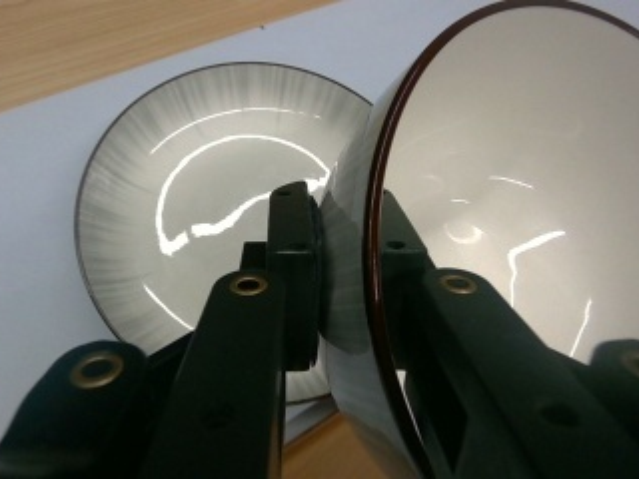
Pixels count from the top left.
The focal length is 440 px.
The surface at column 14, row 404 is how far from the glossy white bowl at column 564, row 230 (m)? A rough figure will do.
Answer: 0.24 meters
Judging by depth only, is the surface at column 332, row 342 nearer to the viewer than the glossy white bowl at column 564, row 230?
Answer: yes
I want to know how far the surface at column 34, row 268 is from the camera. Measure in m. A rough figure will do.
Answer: 0.21 meters
